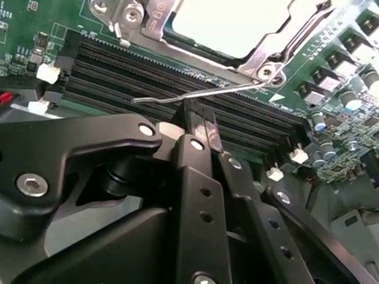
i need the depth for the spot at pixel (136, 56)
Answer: 15.9 cm
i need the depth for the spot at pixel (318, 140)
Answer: 22.3 cm
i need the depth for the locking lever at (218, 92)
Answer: 17.7 cm
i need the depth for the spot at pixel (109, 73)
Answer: 16.0 cm
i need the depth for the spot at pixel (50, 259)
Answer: 6.3 cm
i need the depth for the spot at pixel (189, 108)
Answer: 14.9 cm
